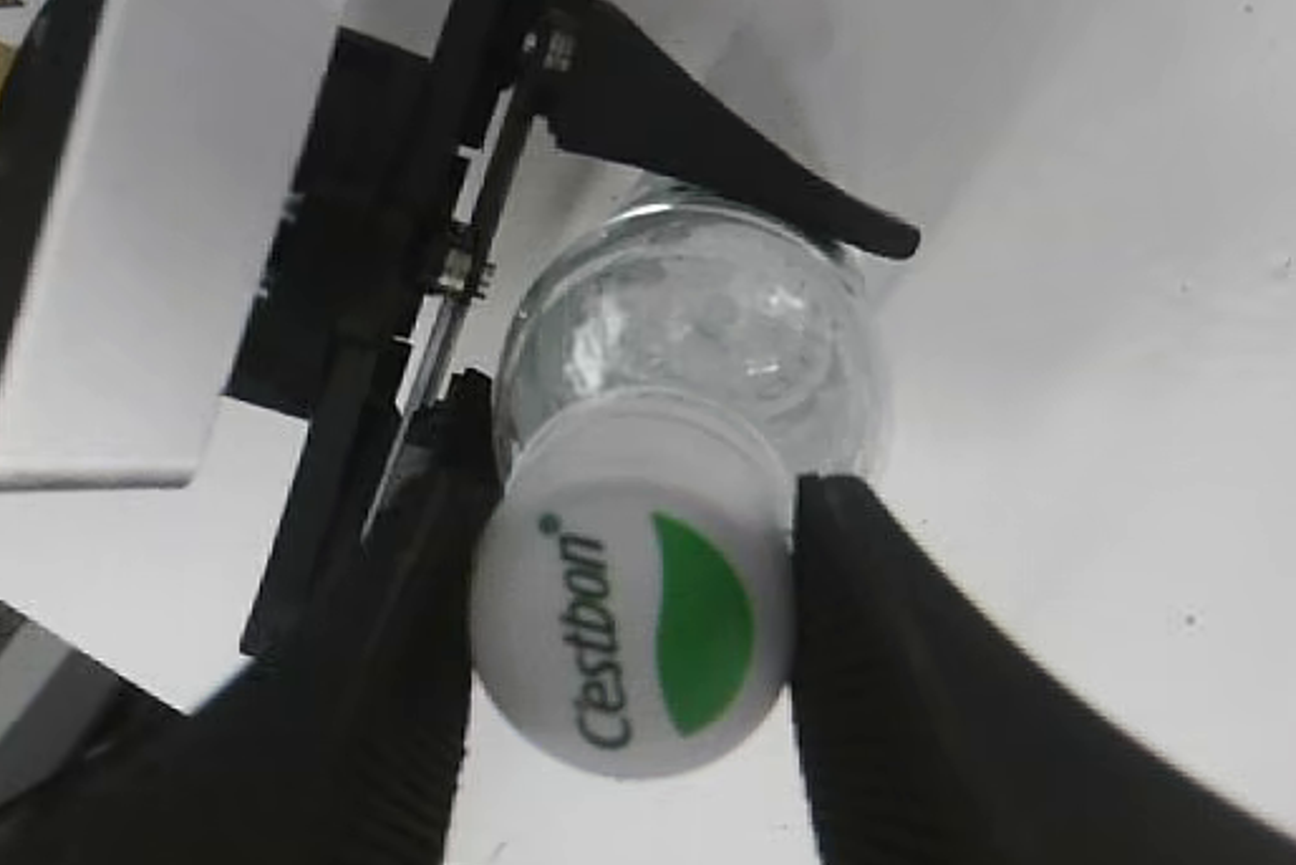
**Question:** Trimming the picture strip by strip from its bottom, does the white cap at (x=634, y=583) survive longer than the bottle at (x=689, y=369)?
**Answer:** No

**Question:** Would `dist(the white cap at (x=634, y=583)) > dist(the bottle at (x=689, y=369))` evaluate to true, with dist measured from the camera?
**Answer:** No

